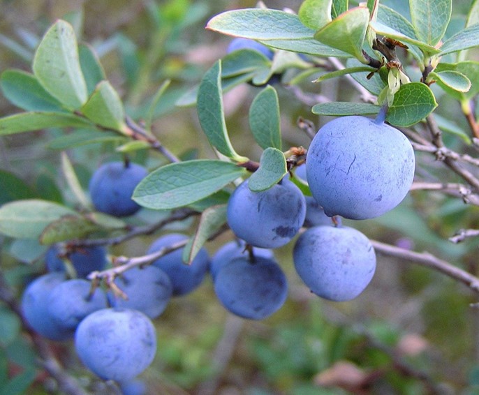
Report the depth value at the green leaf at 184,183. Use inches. approx. 3.3 inches
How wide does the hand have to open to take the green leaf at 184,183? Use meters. approx. 0.005 meters
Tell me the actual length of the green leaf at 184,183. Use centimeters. approx. 1.2 centimeters
